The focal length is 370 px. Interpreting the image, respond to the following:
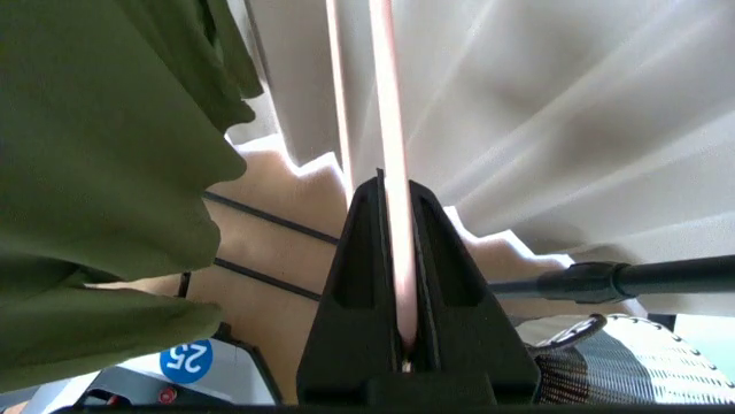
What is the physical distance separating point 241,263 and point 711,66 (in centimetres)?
91.9

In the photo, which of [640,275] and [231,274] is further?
[231,274]

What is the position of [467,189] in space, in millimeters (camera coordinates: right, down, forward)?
(242, -39, 873)

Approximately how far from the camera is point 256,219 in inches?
37.88

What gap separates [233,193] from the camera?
981 millimetres

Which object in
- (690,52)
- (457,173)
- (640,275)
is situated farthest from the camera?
(457,173)

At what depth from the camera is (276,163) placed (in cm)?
103.0

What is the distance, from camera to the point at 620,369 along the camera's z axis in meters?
0.713

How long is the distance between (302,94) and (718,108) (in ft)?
1.880

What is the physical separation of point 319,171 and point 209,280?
396mm

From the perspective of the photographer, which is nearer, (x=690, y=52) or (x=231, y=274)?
(x=690, y=52)

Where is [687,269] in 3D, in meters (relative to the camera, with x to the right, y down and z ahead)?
(0.184, 0.037, 0.211)

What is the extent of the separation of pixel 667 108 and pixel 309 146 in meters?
0.703

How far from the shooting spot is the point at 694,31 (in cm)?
33.4

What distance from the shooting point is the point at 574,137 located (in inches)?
21.48

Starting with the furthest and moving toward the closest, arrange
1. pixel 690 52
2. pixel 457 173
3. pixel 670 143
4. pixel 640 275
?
1. pixel 457 173
2. pixel 670 143
3. pixel 690 52
4. pixel 640 275

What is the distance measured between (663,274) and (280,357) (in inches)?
34.61

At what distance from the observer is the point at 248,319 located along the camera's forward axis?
0.948 metres

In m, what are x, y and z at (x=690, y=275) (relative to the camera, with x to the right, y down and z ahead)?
(0.184, 0.039, 0.209)

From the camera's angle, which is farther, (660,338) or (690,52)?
(660,338)

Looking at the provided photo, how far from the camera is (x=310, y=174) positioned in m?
1.032

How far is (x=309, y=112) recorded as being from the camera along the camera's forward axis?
0.745 m

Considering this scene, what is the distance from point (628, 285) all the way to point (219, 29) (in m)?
0.523
